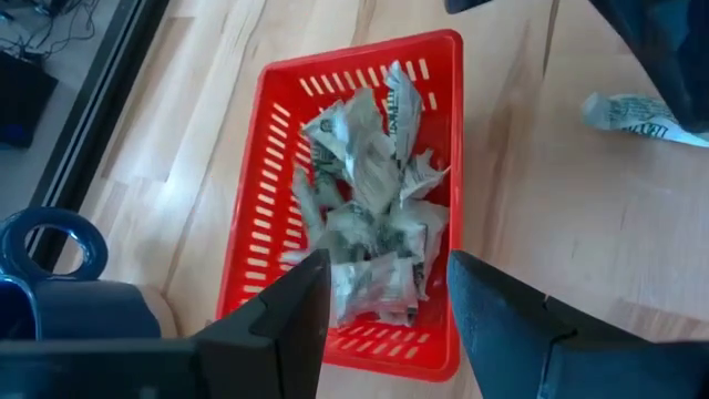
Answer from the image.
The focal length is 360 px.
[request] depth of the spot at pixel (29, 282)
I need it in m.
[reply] 0.190
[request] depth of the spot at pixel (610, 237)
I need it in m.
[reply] 0.169
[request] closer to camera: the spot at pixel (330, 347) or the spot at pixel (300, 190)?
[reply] spot at pixel (330, 347)
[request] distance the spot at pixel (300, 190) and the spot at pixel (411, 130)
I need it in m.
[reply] 0.071
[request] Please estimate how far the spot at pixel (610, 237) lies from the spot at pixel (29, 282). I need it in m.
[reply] 0.298
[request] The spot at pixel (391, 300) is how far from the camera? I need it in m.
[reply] 0.171
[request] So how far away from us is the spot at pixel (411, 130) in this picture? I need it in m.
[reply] 0.189
